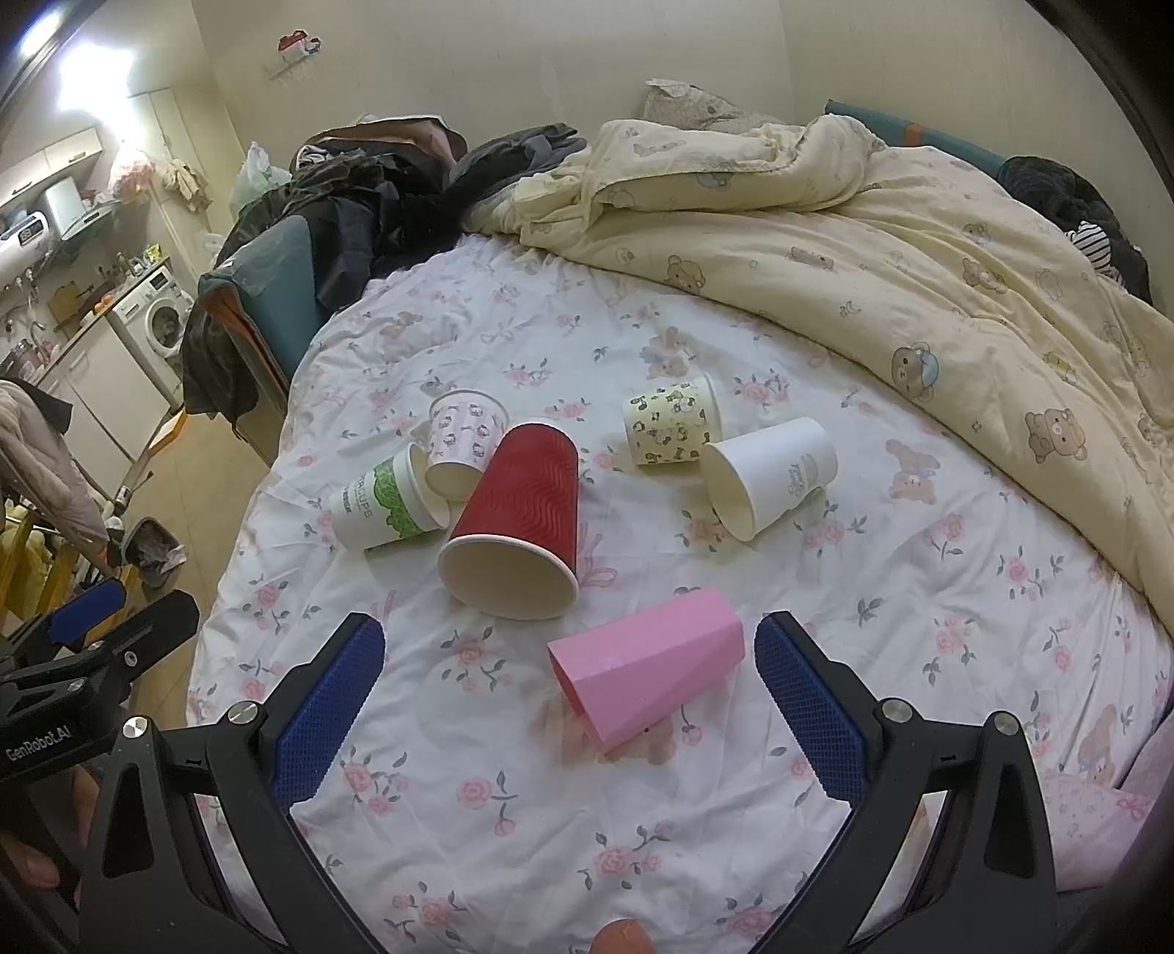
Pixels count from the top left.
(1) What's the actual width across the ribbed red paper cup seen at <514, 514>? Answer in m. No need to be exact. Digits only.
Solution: 0.07
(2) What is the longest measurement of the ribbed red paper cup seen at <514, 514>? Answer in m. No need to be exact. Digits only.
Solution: 0.13
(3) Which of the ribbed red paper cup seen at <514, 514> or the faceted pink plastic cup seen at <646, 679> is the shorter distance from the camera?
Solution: faceted pink plastic cup
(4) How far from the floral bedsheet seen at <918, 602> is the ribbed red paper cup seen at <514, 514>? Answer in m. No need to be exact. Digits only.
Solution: 0.27
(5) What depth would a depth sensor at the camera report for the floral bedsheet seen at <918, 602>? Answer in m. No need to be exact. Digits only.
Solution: 0.22
